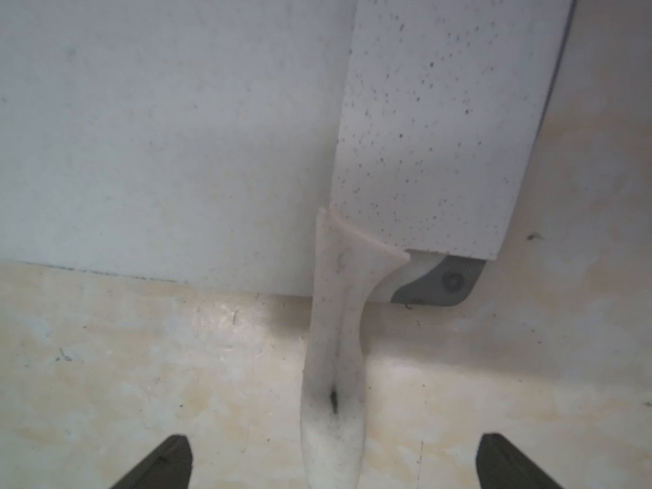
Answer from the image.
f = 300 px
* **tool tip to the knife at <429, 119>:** 0.096 metres
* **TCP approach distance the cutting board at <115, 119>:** 0.054 metres
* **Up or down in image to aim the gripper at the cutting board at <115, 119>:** Up
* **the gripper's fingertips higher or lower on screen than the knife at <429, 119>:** Lower
